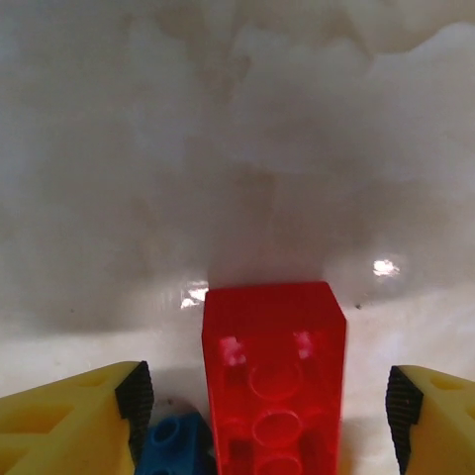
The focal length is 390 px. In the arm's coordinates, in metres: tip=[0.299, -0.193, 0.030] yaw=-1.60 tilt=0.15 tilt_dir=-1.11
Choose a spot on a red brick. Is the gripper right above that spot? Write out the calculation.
Red brick: at (273, 335)
Spot straight below the gripper: (269, 382)
Offset right in the picture ≈ 0.001 m
Offset up in the picture ≈ 0.017 m
Picture right, in the arm's axes = (cos(yaw), sin(yaw)) = (cos(-1.60), sin(-1.60)) = (-0.029, -1.000)
Picture up, in the arm's axes = (-sin(yaw), cos(yaw)) = (1.000, -0.029)
Move = offset right · picture right + offset up · picture up = 0.001 · (-0.029, -1.000) + 0.017 · (1.000, -0.029) = (0.017, -0.001) m
New position = tip + move = (0.299, -0.193) + (0.017, -0.001) = (0.316, -0.194) m
Length of the move = √(0.017² + (-0.001)²) = 0.017 m
Lined up (within 0.02 m)? 0.017 < 0.02, so yes
